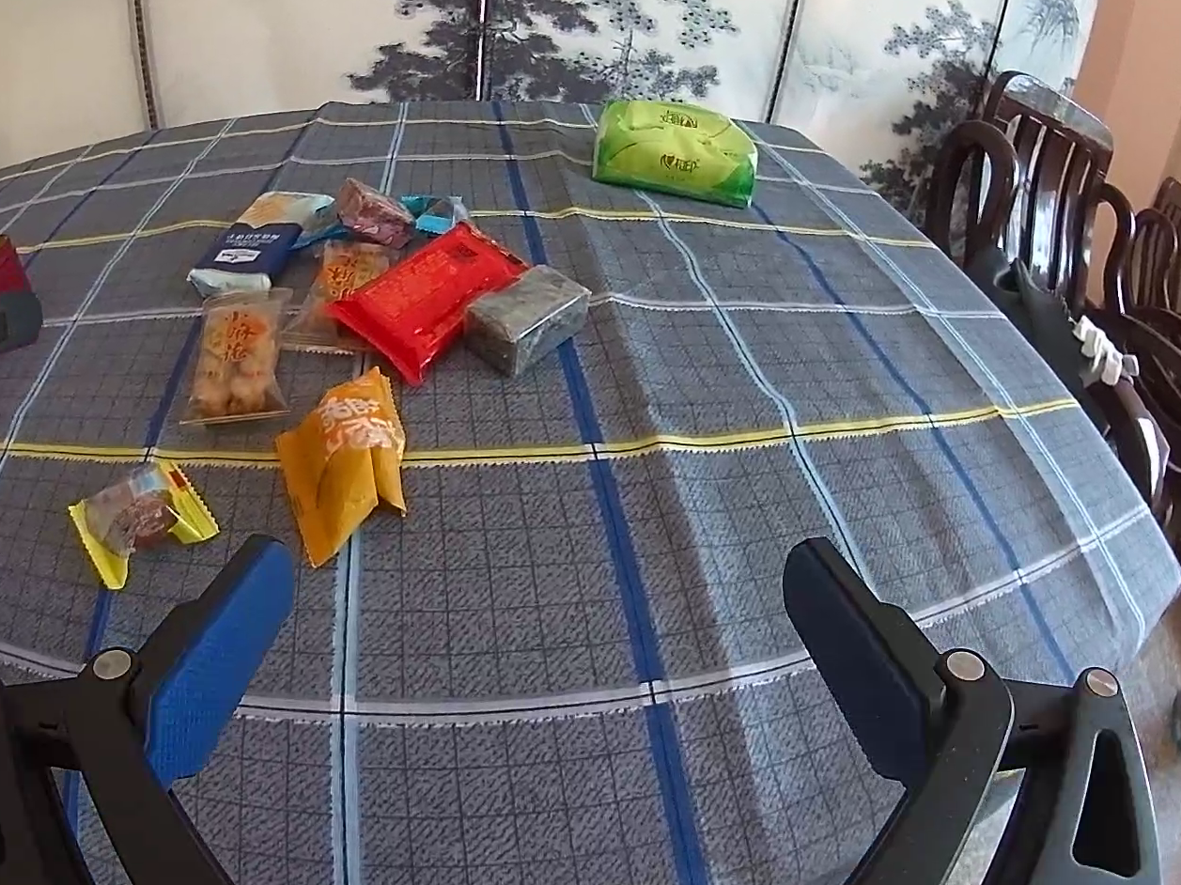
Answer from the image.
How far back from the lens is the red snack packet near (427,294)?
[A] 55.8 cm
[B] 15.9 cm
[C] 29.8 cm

[C] 29.8 cm

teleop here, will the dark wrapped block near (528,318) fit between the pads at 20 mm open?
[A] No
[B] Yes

[A] No

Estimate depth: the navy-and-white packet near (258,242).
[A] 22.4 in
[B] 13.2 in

[B] 13.2 in

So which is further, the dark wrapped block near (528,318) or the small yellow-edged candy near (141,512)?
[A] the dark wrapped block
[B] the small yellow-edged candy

[A] the dark wrapped block

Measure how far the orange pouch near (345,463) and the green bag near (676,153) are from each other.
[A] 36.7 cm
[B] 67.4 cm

[A] 36.7 cm

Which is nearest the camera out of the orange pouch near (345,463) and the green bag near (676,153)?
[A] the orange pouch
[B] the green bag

[A] the orange pouch

